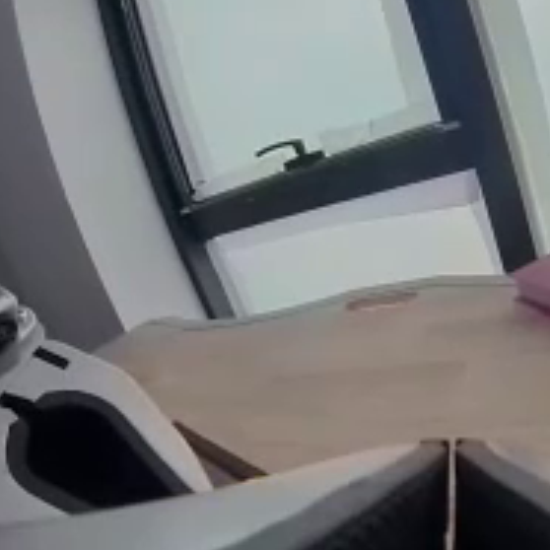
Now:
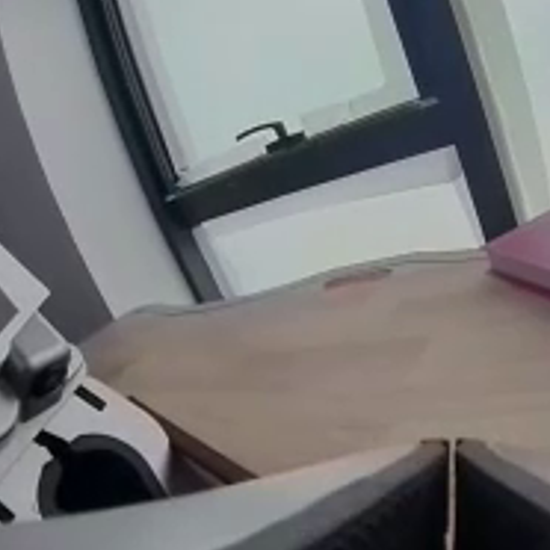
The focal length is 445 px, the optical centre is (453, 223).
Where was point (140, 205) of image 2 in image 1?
[155, 217]
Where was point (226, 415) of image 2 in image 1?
[254, 434]
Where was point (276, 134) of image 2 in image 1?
[295, 152]
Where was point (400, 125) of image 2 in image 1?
[420, 147]
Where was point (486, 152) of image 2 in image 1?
[506, 177]
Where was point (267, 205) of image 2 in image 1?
[284, 222]
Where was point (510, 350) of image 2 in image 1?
[544, 378]
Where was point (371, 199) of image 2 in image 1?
[388, 219]
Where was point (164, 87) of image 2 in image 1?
[183, 99]
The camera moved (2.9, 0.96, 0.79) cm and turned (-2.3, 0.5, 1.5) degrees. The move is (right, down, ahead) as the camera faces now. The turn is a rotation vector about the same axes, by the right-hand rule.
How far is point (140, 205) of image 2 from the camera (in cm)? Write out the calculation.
Same point in image 1: (155, 217)
Lens distortion: too large to triangulate
Depth by eye ≈ 107.5 cm
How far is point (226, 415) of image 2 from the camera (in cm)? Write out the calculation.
Same point in image 1: (254, 434)
Lens distortion: too large to triangulate
Depth by eye ≈ 37.3 cm
